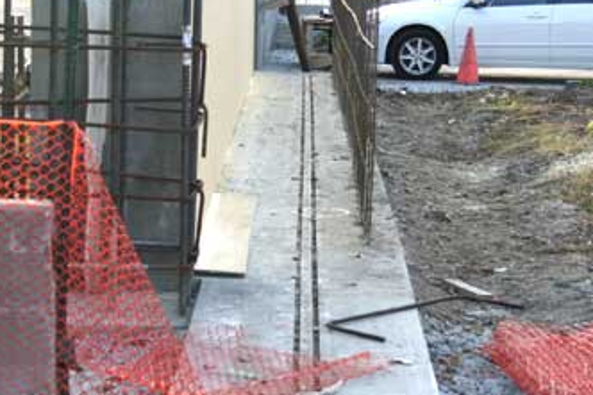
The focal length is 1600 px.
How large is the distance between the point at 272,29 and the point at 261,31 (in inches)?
92.3

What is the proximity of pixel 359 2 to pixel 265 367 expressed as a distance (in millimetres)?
6037

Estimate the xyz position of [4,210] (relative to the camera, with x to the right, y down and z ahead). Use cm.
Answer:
(-109, 5, 593)

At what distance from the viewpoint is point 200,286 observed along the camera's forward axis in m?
8.32

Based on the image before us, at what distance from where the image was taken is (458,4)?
67.8ft

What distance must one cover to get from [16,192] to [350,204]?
4507 millimetres

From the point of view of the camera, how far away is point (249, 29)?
1829 cm

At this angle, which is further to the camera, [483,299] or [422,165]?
[422,165]

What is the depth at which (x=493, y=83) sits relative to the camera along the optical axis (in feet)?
67.0

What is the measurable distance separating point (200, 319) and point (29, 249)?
1.89 m

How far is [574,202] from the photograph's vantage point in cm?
1139

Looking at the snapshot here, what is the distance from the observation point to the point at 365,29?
1144 centimetres

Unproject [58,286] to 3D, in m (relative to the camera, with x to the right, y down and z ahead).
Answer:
(-0.90, 0.34, 6.03)

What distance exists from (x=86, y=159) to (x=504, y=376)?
2053 millimetres

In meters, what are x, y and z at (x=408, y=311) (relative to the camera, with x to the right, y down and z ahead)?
(0.56, 0.57, 7.98)

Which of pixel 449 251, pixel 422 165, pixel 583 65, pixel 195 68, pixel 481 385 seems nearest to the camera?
pixel 481 385

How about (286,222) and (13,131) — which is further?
(286,222)

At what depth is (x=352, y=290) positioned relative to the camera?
331 inches

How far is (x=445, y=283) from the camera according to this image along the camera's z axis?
8813mm

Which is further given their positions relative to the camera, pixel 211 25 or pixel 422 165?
pixel 422 165

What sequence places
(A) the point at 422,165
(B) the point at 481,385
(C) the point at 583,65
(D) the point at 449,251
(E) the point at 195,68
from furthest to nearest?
1. (C) the point at 583,65
2. (A) the point at 422,165
3. (D) the point at 449,251
4. (E) the point at 195,68
5. (B) the point at 481,385

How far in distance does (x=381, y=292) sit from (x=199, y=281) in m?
0.96

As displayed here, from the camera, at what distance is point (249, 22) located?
18.2 m
